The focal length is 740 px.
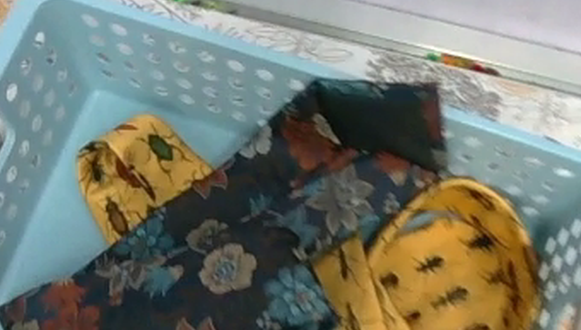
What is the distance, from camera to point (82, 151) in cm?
38.9

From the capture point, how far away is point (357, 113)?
0.349 metres

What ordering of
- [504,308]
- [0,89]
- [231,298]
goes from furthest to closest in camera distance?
[504,308], [0,89], [231,298]

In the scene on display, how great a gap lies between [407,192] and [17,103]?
0.628 ft

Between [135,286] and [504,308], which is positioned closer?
[135,286]

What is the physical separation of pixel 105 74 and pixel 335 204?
0.478 ft

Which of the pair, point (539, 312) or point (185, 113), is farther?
point (185, 113)

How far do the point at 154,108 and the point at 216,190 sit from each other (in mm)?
67

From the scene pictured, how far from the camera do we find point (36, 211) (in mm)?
402

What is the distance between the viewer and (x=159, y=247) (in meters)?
0.386

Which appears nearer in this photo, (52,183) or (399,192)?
(399,192)

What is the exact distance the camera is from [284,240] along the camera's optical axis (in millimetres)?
347

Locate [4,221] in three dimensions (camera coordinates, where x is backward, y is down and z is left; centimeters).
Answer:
(-37.7, 2.9, 14.3)

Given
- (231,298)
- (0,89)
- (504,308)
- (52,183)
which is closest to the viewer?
(231,298)

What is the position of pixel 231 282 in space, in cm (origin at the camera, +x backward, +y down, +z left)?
(-33.0, 5.3, 2.6)

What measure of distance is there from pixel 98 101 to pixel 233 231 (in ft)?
0.427

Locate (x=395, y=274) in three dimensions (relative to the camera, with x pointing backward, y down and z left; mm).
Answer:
(-385, 58, -56)

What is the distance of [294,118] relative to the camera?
0.375 m

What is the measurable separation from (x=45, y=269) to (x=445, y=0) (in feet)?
0.903

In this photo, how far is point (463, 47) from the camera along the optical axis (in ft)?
1.494

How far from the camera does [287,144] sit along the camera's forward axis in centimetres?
39.3

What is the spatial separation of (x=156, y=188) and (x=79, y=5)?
96 millimetres

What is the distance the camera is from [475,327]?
0.370 m
